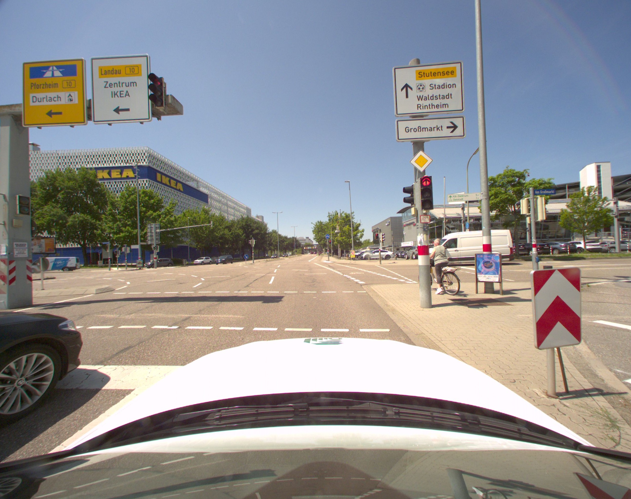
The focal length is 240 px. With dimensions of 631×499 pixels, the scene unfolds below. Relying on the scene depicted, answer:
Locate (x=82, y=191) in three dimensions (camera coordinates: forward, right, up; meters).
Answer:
(44.68, -44.85, 10.55)

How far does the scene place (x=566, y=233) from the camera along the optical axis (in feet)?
134

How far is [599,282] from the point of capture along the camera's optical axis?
8.68 metres

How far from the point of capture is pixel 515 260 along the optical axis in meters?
16.5

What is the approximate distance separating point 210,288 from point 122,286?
524cm

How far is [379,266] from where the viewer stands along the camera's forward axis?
19.8 metres

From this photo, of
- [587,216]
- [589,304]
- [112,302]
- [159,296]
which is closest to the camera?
[589,304]

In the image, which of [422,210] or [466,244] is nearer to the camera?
[466,244]

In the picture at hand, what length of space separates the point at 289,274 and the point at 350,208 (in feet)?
58.5

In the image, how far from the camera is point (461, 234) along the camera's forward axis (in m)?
17.2

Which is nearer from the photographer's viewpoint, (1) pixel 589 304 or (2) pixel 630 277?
(1) pixel 589 304

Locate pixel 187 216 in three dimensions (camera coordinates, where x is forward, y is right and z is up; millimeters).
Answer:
(53389, -29873, 7032)

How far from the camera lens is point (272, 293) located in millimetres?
8237

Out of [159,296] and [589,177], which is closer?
[159,296]

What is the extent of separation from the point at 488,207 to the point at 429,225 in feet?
94.6

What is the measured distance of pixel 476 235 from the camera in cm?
1699

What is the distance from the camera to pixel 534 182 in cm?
1889

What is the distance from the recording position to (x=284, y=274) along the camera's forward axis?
48.4ft

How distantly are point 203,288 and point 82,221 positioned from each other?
49.7 meters

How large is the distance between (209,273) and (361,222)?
71.8 ft

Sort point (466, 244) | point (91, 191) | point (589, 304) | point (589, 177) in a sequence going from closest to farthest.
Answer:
point (589, 304), point (466, 244), point (91, 191), point (589, 177)

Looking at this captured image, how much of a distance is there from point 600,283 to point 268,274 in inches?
594

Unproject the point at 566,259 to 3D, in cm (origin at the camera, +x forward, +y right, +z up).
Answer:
(1907, 1992, -88)
